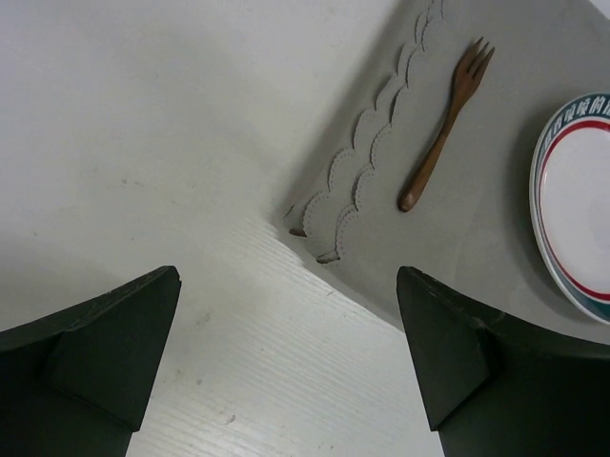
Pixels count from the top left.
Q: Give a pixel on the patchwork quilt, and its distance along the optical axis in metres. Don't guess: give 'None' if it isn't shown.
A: None
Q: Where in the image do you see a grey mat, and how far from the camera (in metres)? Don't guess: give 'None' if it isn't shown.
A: x=496, y=239, 0.295 meters
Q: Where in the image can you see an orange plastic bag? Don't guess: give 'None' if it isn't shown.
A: None
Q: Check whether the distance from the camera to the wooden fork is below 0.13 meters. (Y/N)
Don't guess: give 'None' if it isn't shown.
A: N
